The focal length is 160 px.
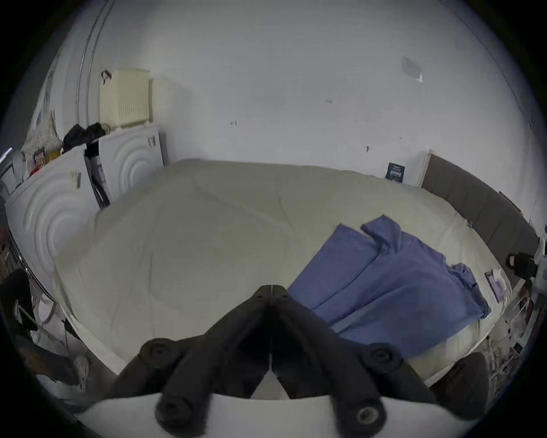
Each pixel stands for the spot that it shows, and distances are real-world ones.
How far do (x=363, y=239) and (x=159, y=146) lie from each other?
55.31 inches

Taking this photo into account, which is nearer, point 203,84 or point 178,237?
point 178,237

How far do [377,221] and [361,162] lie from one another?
77.8 cm

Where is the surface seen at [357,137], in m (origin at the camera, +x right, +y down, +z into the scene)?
(0.595, -0.584, 0.949)

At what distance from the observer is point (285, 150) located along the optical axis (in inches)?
41.75

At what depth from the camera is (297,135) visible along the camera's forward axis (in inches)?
39.24

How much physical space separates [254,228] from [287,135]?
2.754 ft

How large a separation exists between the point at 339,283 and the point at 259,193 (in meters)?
0.434

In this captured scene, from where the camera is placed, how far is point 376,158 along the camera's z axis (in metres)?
1.008

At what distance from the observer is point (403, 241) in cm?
37.8

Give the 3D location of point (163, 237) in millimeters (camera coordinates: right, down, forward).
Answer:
(-303, 49, 377)

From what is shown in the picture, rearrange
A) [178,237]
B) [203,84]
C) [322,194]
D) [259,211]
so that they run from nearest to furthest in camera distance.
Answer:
[178,237] < [259,211] < [322,194] < [203,84]

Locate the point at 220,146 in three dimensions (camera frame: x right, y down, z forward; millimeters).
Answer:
(-395, -545, 1081)

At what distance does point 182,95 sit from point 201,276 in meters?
1.319

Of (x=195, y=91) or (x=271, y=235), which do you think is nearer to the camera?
(x=271, y=235)

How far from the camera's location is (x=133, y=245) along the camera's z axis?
1.109 feet

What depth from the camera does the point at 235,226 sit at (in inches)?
17.07

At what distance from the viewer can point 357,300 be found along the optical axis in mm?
258

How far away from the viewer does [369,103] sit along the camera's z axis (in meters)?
0.798

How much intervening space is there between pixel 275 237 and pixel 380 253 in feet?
0.917

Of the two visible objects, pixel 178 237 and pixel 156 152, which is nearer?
pixel 178 237

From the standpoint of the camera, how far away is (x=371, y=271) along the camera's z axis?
31.4cm

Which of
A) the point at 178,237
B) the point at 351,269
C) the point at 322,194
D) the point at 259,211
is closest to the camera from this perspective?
the point at 351,269
